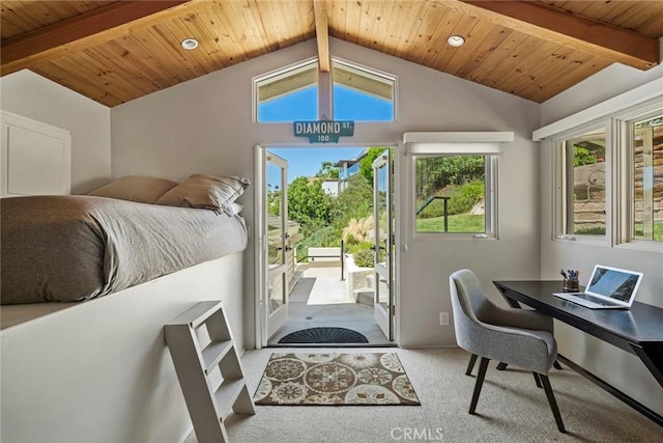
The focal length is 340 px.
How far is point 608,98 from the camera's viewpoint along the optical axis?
247 cm

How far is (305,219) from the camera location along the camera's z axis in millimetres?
9414

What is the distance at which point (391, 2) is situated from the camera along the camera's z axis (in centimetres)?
253

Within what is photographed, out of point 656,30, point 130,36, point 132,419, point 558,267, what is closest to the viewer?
point 132,419

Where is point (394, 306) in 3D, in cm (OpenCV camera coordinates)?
(63, 85, 340)

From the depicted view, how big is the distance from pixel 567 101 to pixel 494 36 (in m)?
0.93

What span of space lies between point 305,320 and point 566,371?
2655 mm

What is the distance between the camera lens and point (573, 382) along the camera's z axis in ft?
8.46

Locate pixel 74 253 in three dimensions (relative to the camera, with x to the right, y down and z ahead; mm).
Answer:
(-853, 106, 1128)

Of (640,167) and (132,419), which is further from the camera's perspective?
(640,167)

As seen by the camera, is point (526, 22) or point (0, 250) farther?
point (526, 22)

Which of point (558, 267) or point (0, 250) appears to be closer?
point (0, 250)

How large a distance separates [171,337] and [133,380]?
269 millimetres

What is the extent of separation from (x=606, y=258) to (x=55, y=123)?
4291 mm

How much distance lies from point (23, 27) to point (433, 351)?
3873mm

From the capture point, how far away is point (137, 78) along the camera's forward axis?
2.99 meters

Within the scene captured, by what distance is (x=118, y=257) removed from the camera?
125 cm

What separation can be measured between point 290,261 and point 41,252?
3.52 m

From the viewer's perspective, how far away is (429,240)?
10.9ft

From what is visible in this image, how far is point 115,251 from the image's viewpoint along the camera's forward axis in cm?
123

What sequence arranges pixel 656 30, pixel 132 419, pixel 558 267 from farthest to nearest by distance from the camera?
pixel 558 267, pixel 656 30, pixel 132 419

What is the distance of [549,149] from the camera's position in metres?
3.18

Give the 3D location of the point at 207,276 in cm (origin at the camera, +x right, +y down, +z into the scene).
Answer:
(-86, 38, 238)
